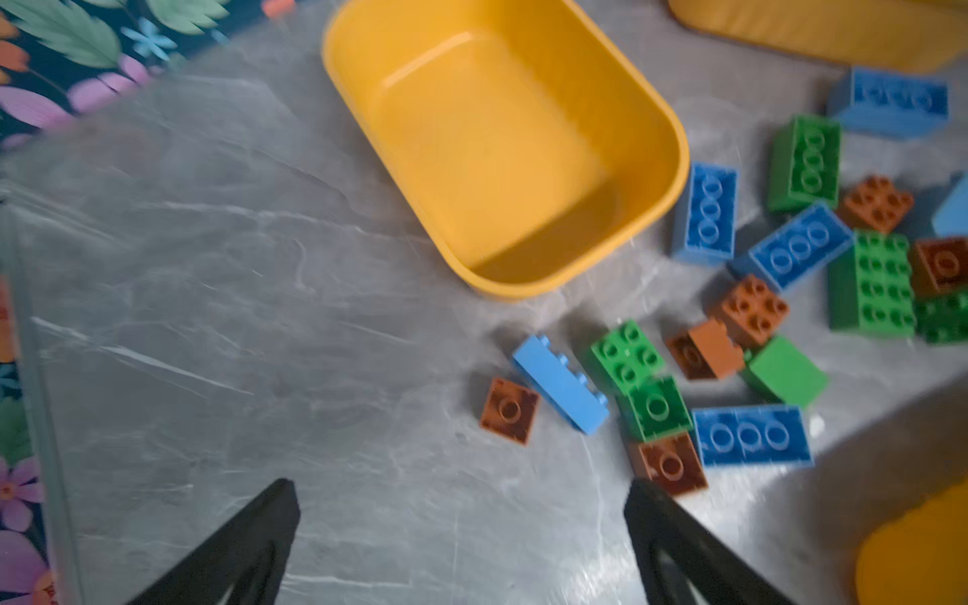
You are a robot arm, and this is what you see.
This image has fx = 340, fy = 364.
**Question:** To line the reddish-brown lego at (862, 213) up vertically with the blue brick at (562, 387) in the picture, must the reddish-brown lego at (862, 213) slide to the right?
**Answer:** no

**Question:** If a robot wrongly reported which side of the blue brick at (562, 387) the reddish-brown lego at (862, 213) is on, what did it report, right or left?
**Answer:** left

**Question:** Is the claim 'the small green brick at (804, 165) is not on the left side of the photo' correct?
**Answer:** yes

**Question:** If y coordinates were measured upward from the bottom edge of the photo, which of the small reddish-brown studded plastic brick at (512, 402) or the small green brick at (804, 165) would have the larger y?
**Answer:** the small green brick

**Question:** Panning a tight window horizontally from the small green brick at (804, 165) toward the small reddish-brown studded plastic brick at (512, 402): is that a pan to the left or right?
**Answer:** left

